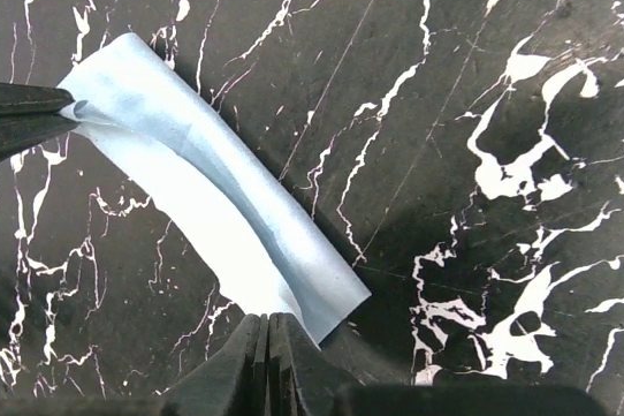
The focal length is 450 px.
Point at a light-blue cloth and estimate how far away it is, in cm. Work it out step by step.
Position in the image: (272, 259)
Edges: (88, 56), (331, 329)
Apparent size = √((331 − 88)² + (329 − 56)²) = 365 px
Physical size ≈ 14.1 cm
Depth = focal length × physical size ÷ apparent size = 450 × 14.1 ÷ 365 = 17.4 cm
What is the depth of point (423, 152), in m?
0.141
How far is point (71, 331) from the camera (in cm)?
27.7
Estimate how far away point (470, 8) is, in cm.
12.5
